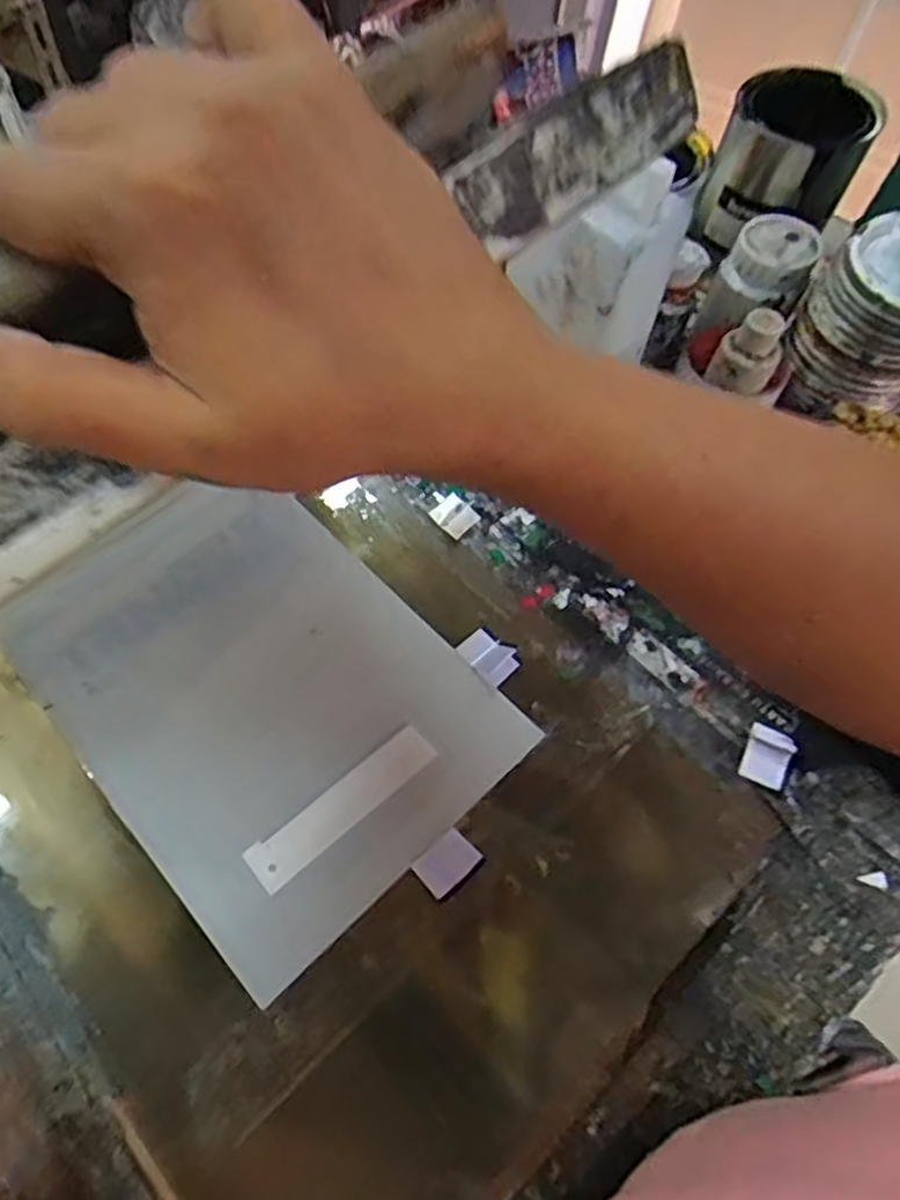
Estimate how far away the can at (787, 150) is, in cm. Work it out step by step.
Edges: (828, 69), (717, 258)
Physical span ≈ 18.3 cm
Apparent span = sqrt((828 - 717)^2 + (258 - 69)^2) = 219 px
Focal length ≈ 750 px
Distance from the camera = focal length * physical span / apparent span = 750 * 18.3 / 219 = 62.7 cm
